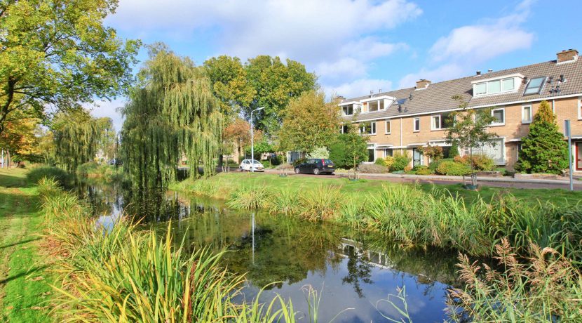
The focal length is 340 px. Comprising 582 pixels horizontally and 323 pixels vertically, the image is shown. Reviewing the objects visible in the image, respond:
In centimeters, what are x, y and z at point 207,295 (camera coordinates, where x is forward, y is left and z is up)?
(408, 102, -162)

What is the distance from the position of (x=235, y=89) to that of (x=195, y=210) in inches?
1355

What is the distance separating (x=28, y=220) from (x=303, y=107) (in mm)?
28498

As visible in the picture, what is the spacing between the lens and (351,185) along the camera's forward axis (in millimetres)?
16891

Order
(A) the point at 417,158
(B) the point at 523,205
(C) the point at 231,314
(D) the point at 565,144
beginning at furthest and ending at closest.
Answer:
(A) the point at 417,158
(D) the point at 565,144
(B) the point at 523,205
(C) the point at 231,314

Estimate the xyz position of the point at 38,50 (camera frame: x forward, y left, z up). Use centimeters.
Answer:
(1190, 896, 391)

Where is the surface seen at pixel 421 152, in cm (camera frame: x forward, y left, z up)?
(3052, -1188, 80)

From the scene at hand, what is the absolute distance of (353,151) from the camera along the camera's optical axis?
20484mm

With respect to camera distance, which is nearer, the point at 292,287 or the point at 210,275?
the point at 210,275

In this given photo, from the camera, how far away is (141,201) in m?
17.4

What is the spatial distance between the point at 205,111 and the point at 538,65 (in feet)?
88.6

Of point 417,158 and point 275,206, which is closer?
point 275,206

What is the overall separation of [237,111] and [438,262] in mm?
44214

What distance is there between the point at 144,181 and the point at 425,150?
22.9 meters

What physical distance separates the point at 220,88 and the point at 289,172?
20565 mm

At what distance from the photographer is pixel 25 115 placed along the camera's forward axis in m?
17.0

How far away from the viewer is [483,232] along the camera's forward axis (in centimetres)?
791

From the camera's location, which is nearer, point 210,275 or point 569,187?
point 210,275

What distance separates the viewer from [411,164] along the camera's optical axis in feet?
101

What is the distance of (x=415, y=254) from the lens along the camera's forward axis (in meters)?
8.31

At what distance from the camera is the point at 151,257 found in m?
3.92

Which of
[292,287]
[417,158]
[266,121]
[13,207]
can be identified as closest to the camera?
[292,287]

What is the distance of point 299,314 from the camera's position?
5.55 metres
